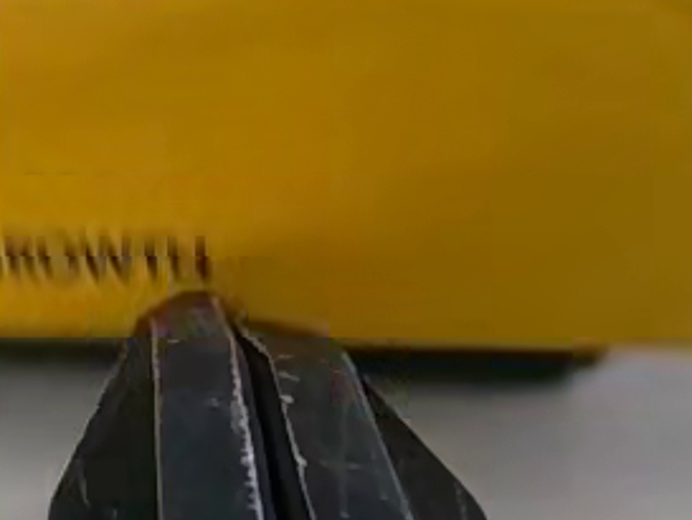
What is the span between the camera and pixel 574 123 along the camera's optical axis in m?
0.087

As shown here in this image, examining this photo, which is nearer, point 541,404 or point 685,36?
point 685,36

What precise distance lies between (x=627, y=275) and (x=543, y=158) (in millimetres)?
15

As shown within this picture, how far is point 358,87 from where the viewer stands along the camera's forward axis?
8.5cm

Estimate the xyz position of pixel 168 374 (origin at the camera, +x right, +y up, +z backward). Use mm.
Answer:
(-14, -9, -76)

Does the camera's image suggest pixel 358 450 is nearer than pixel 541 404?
Yes

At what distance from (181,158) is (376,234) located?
1.9 cm

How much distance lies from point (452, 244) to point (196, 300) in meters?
0.024

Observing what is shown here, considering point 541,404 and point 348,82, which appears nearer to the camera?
point 348,82

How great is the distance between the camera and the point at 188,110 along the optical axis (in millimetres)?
87

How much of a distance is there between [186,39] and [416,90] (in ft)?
0.064

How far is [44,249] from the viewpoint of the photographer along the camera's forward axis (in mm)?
96

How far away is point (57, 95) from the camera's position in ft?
0.284

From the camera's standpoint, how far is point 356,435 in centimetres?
7.2

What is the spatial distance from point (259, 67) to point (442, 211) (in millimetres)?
21

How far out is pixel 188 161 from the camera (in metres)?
0.090

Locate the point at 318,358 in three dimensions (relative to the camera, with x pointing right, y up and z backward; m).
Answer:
(-0.002, -0.008, -0.082)

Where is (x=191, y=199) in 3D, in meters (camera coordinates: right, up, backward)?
(-0.014, 0.006, -0.092)

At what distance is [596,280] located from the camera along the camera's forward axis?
0.096 metres

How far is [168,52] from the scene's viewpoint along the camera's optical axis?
84mm
